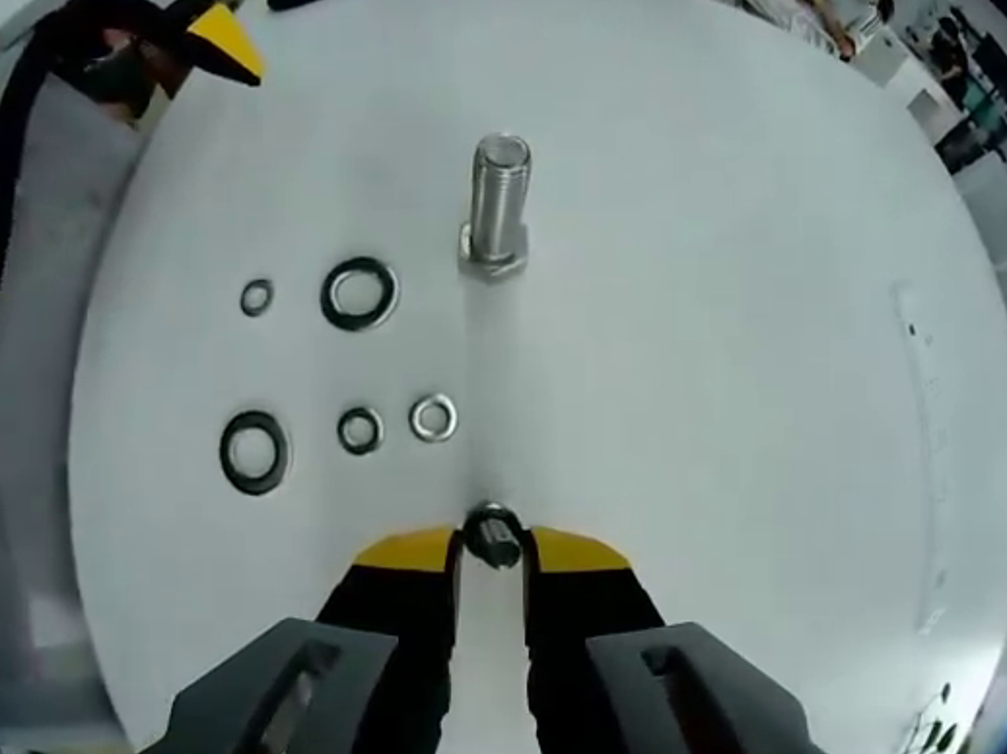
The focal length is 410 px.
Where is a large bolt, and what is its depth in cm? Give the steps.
Location: (492, 238)
Opposite edges: (471, 206), (524, 207)
Size in pixels = √((524 - 471)² + (207 - 206)²) = 53 px
Actual size ≈ 1.9 cm
Distance = focal length · actual size / size in pixels = 410 · 1.9 / 53 = 14.7 cm
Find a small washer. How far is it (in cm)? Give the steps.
Location: (436, 399)
Opposite edges: (428, 394), (438, 442)
Size in pixels = √((438 - 428)² + (442 - 394)²) = 49 px
Actual size ≈ 1.9 cm
Distance = focal length · actual size / size in pixels = 410 · 1.9 / 49 = 15.9 cm
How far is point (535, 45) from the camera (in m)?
0.242
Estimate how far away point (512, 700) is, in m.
0.123
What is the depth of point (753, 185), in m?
0.208
